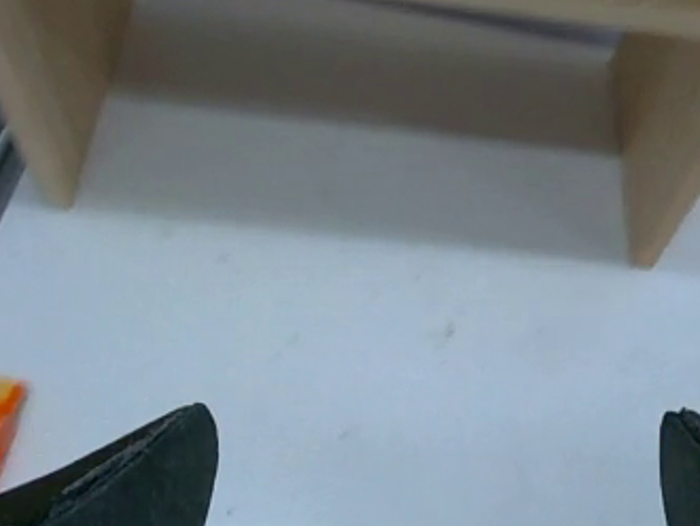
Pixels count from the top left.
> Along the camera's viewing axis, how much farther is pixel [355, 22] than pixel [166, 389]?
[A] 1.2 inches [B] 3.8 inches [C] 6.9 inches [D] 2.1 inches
[C]
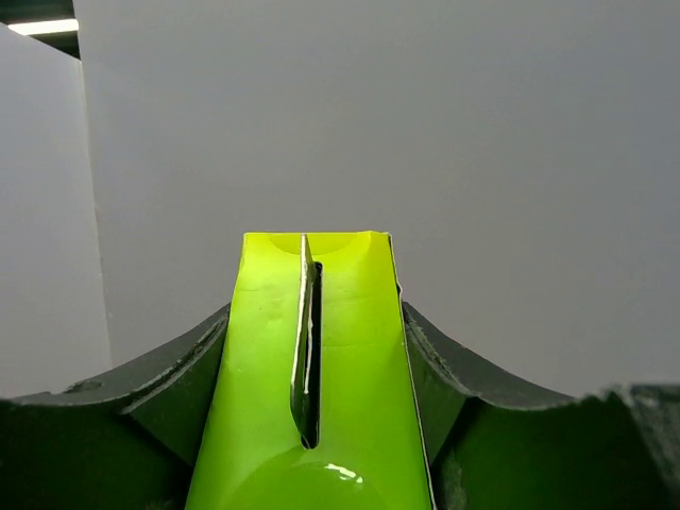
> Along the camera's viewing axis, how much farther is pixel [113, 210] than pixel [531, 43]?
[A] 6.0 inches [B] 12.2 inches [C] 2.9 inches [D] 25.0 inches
[C]
